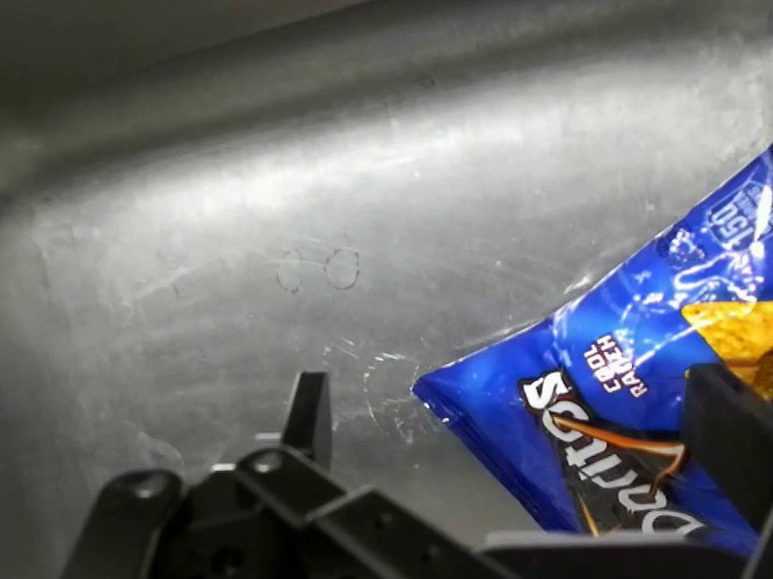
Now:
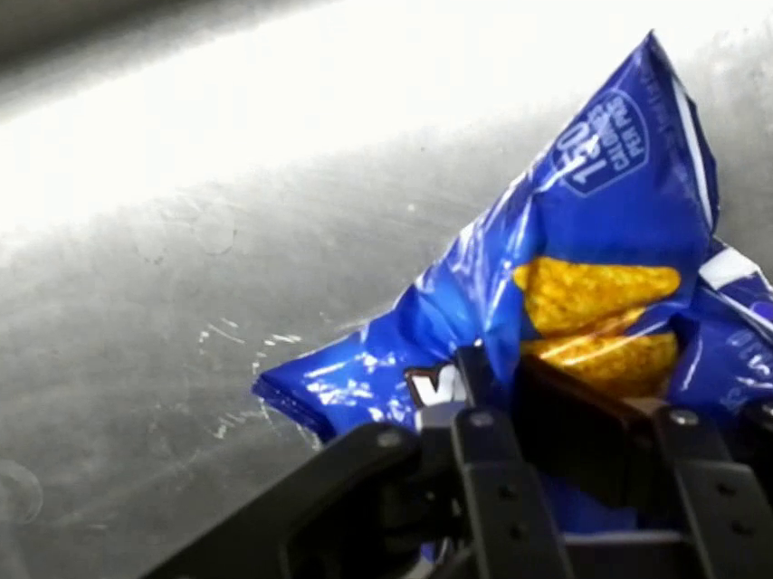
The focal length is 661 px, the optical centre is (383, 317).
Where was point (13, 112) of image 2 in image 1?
[187, 170]
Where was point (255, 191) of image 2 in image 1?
[376, 243]
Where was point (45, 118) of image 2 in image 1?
[213, 176]
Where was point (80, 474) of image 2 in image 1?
[217, 452]
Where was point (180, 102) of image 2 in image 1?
[322, 172]
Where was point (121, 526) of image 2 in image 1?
hidden
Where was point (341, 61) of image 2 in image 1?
[451, 151]
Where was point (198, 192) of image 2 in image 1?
[331, 240]
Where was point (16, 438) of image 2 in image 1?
[167, 421]
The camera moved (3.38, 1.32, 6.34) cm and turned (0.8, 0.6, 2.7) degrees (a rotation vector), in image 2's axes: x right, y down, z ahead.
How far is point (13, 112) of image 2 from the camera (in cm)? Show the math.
Match in image 1: (187, 170)
Lens distortion: small
Corrected for the turn = (187, 170) rotated by (-0.8, -0.6, -2.7) degrees = (174, 189)
Disparity in x = 174 - 13 = 161 px
Pixels from centre = 174 - 383 = -209 px
Depth = (focal length * move right - pixels from centre * move ahead) / disparity = (661 * 3.38 - (-209) * 6.34) / 161 = (2234.18 - (-1325.06)) / 161 = 3559.24 / 161 = 22.1 cm
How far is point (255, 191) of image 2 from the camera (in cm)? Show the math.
Match in image 1: (376, 243)
Lens distortion: small
Corrected for the turn = (376, 243) rotated by (-0.8, -0.6, -2.7) degrees = (366, 253)
Disparity in x = 366 - 255 = 111 px
Pixels from centre = 366 - 383 = -17 px
Depth = (focal length * move right - pixels from centre * move ahead) / disparity = (661 * 3.38 - (-17) * 6.34) / 111 = (2234.18 - (-107.78)) / 111 = 2341.96 / 111 = 21.1 cm
